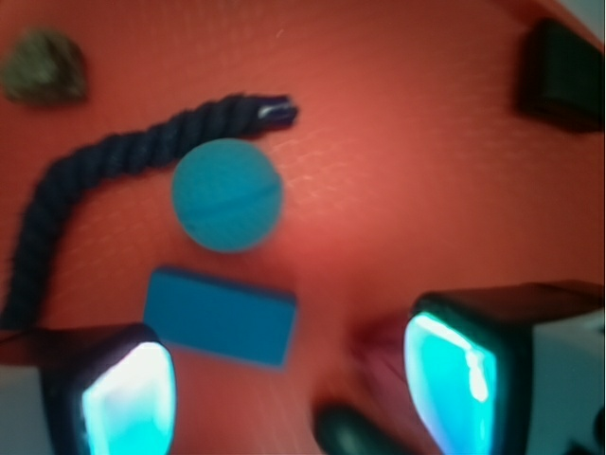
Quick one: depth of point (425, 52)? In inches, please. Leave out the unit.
5.4
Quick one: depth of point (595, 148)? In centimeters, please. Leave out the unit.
14.0
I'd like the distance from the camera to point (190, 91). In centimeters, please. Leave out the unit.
13.5
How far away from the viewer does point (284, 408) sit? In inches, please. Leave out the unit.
5.6
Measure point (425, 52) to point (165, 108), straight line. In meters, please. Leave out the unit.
0.120
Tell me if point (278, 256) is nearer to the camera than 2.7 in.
No.
